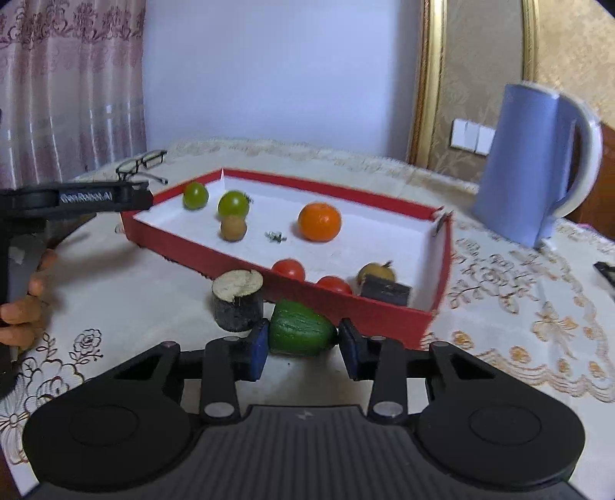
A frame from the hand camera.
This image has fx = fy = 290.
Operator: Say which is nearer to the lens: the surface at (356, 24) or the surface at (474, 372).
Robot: The surface at (474, 372).
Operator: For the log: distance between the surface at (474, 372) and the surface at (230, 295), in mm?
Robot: About 144 mm.
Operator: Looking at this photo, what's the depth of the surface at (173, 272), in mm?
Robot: About 237 mm.
